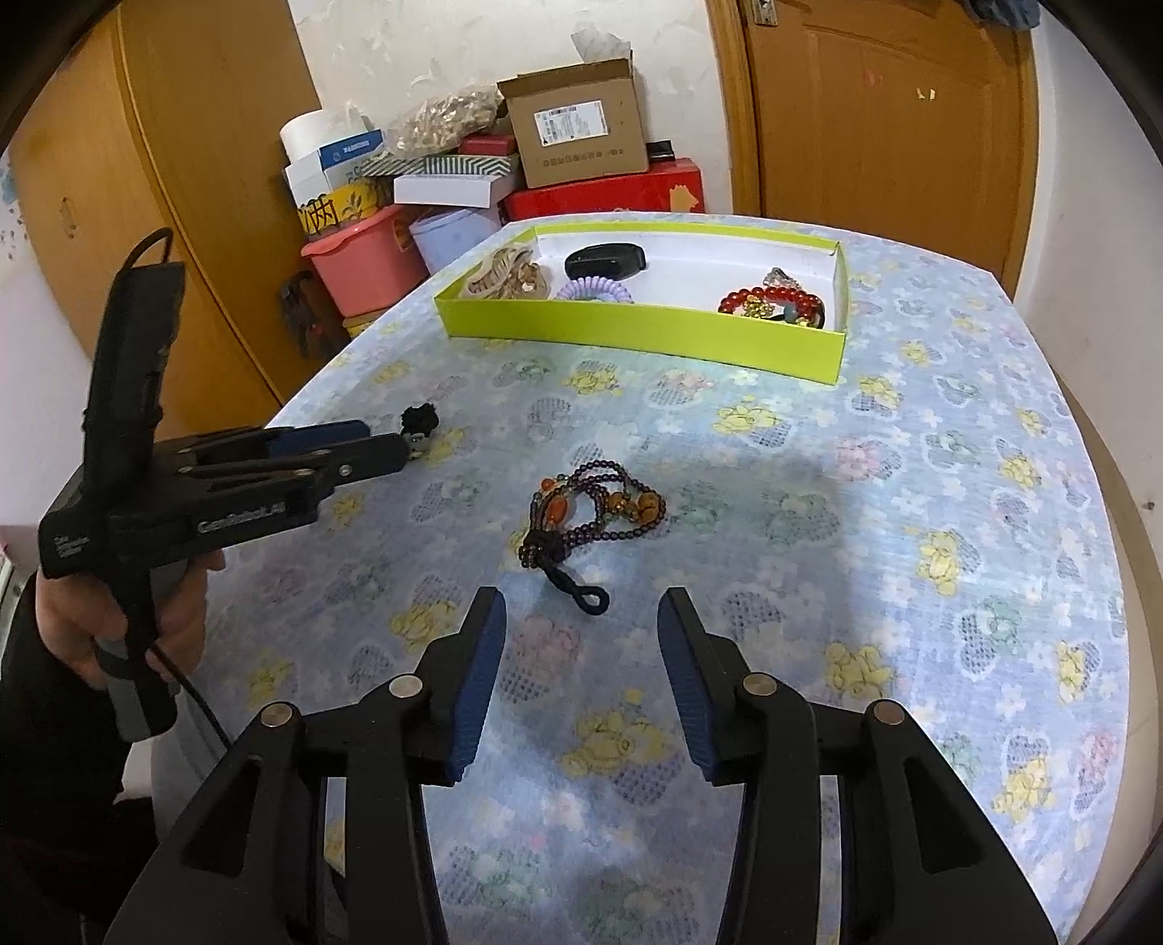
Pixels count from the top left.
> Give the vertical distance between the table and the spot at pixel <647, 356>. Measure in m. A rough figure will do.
0.00 metres.
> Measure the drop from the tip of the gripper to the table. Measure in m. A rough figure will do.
0.03 metres.
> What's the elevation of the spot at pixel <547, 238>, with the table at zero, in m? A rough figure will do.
0.02 metres.
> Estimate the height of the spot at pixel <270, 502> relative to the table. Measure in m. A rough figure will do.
0.07 metres.
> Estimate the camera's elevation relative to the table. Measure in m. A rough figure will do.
0.15 metres.
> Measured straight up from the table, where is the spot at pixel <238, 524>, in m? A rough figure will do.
0.08 metres.
